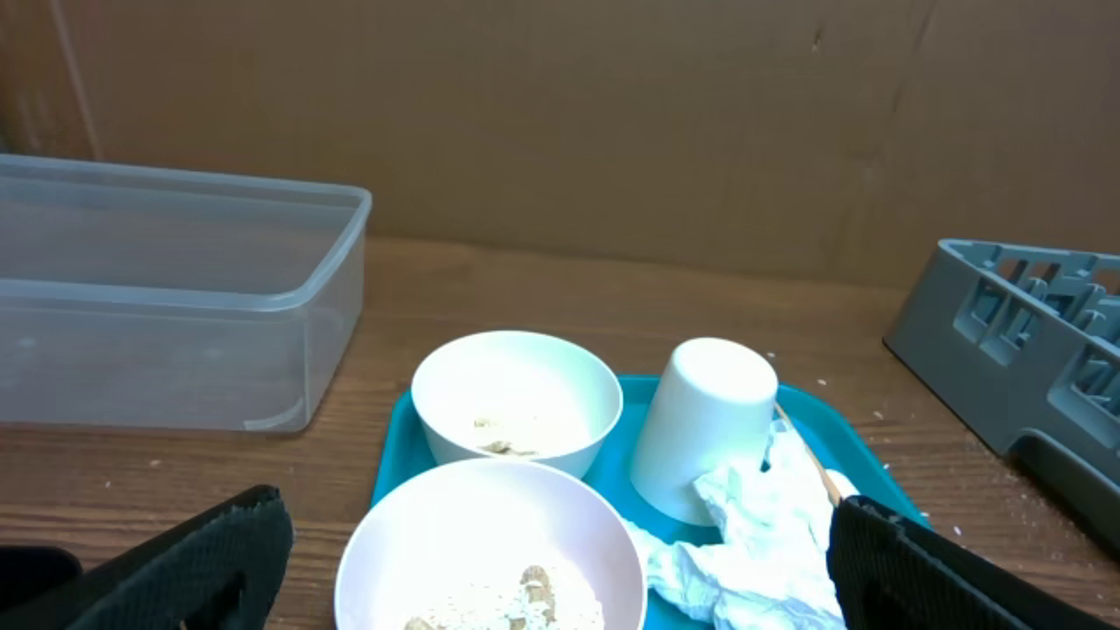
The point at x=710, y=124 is 15.1 cm above the work surface.
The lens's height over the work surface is 24.7 cm.
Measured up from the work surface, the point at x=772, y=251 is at 2.6 cm.
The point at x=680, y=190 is 8.2 cm above the work surface.
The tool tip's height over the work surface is 17.1 cm.
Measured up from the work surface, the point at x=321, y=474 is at 0.0 cm.
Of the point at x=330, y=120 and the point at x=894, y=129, the point at x=894, y=129 is higher.
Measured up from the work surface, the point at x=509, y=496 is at 4.6 cm.
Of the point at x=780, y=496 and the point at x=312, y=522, the point at x=780, y=496 is higher.
